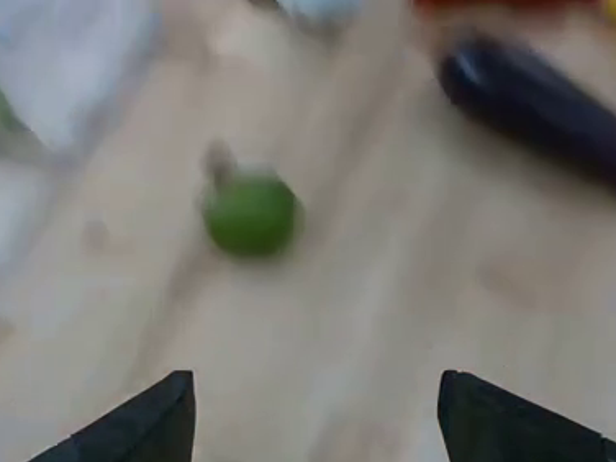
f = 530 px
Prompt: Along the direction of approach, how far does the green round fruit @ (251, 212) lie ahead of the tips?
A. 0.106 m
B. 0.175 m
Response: B.

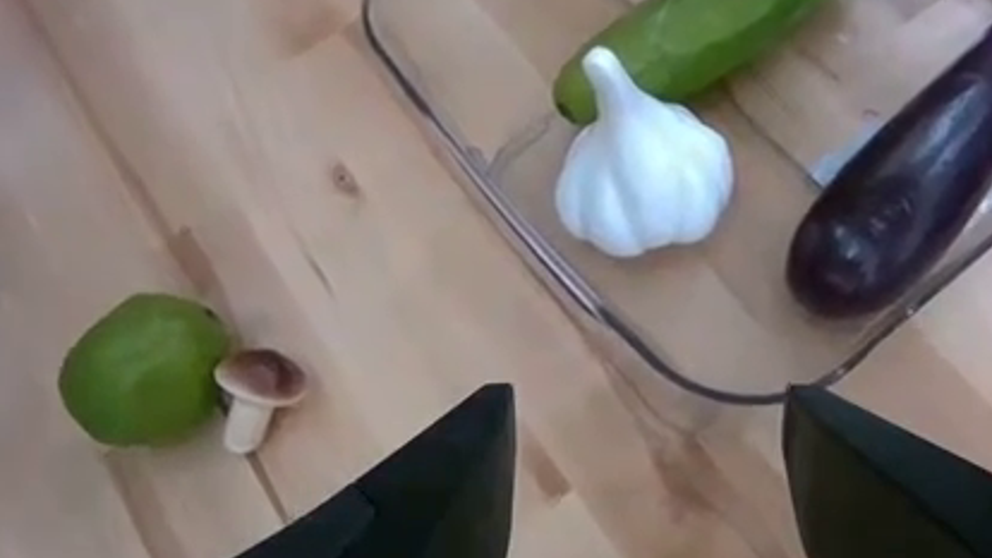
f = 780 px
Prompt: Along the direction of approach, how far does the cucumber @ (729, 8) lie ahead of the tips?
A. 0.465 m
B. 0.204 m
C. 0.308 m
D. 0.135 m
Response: B.

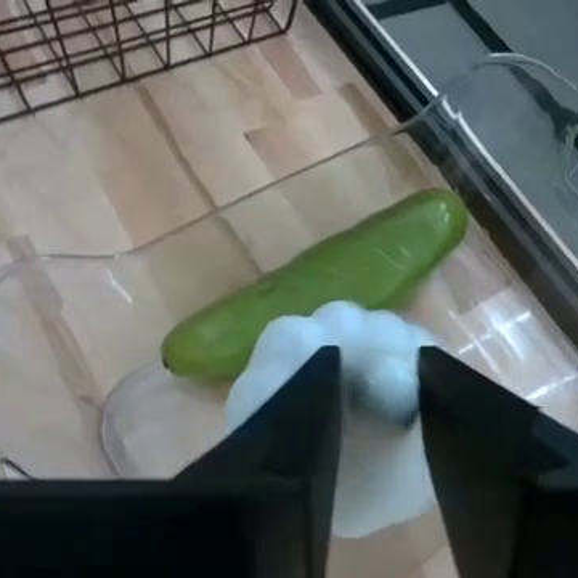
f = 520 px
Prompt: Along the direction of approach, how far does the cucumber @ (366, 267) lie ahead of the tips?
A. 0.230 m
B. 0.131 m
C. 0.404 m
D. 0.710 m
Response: B.

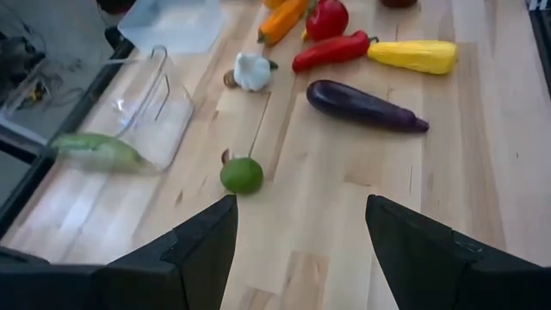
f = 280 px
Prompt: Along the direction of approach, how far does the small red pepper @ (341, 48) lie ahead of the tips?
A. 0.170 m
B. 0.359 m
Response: B.

